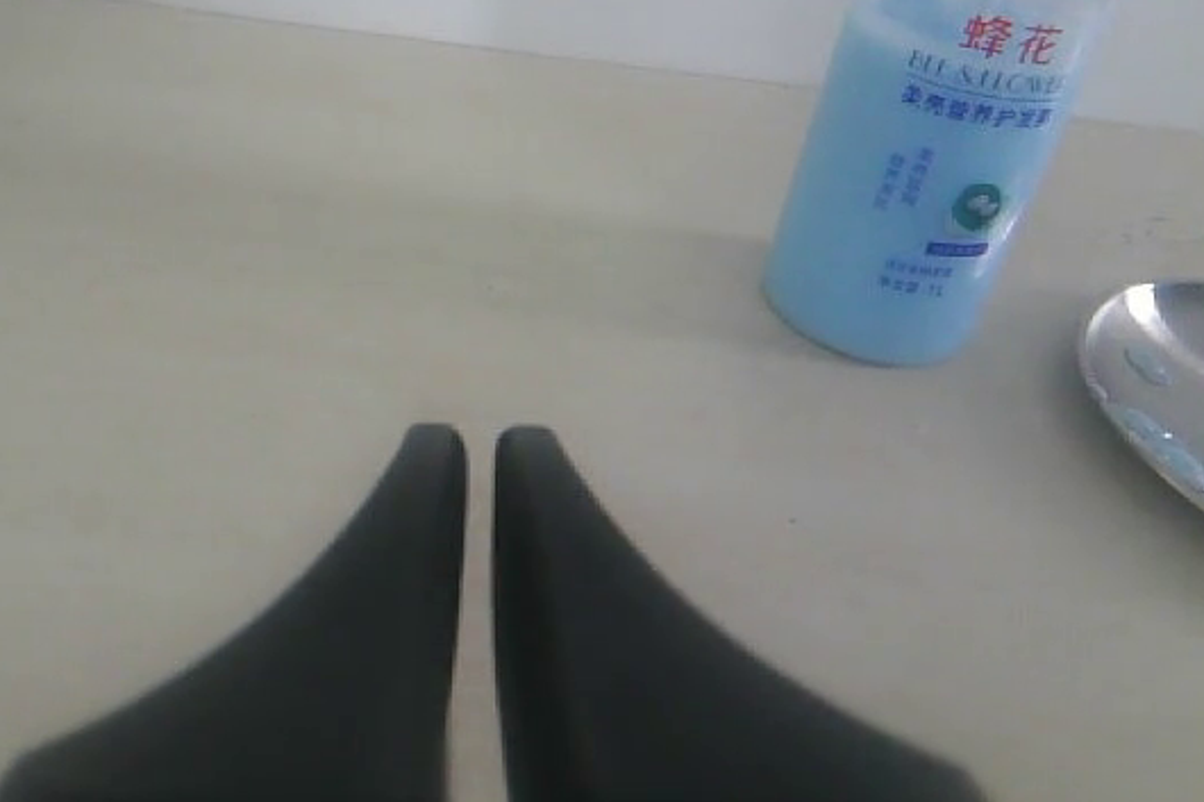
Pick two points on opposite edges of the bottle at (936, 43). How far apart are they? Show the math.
Actual span ≈ 8.2 cm
Endpoints: (850, 11), (1073, 95)
Apparent span = √((1073 − 850)² + (95 − 11)²) = 238 px
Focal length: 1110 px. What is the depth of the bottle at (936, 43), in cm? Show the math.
Distance = focal length × actual span / apparent span = 1110 × 8.2 / 238 = 38.2 cm
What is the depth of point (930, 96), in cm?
39.6
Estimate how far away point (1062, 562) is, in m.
0.376
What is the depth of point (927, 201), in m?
0.415
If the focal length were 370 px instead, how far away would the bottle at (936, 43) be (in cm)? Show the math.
Distance = focal length × actual span / apparent span = 370 × 8.2 / 238 = 12.7 cm
